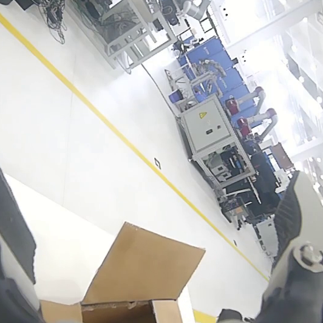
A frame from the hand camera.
[INFO] pixel column 168, row 99 vs pixel column 203, row 295 nearer camera: Pixel column 203, row 295
[INFO] more distant: pixel column 244, row 263 or pixel column 90, row 43: Pixel column 244, row 263
[INFO] point-to-point distance pixel column 103, row 141–pixel column 203, row 295: 1.86 m
[INFO] pixel column 103, row 141 vs pixel column 235, row 189 farther: Pixel column 235, row 189
[INFO] pixel column 168, row 99 to pixel column 244, row 263 dist: 3.41 m
